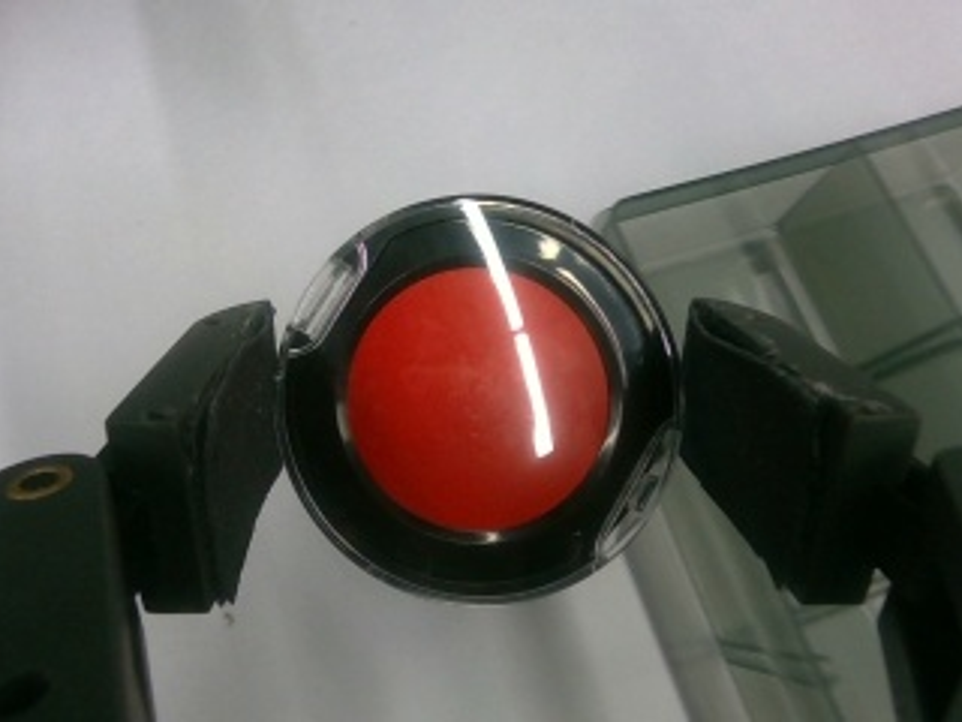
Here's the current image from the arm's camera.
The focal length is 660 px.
> Depth estimate for the round compact, please. Report lengths in meters. Round it.
0.09 m.
> need width of the round compact
Report lengths in meters. Round it.
0.05 m.
